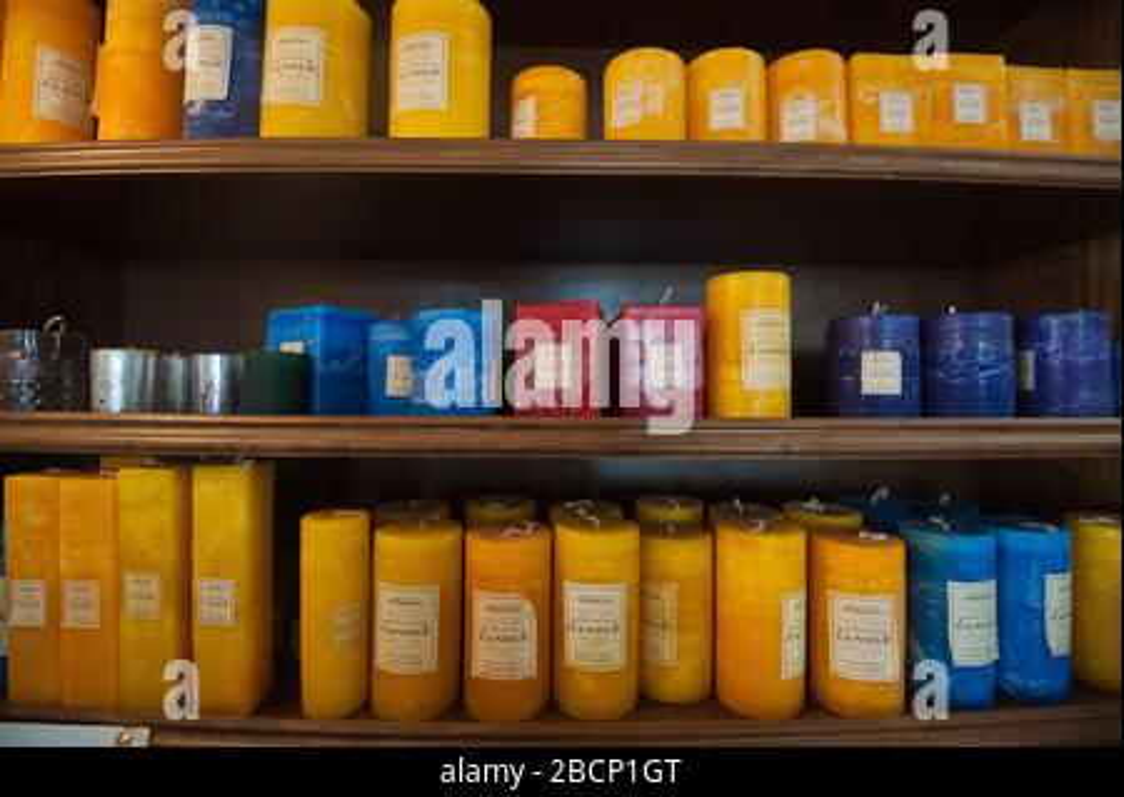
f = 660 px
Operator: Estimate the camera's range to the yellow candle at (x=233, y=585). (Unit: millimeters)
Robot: 521
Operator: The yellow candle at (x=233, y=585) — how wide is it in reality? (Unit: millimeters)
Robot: 61
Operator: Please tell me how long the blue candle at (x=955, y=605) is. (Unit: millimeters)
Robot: 151
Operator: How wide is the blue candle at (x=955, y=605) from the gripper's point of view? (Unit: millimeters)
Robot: 69
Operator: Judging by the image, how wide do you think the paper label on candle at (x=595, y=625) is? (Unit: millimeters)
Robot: 51
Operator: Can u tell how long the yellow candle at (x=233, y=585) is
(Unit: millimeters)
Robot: 197
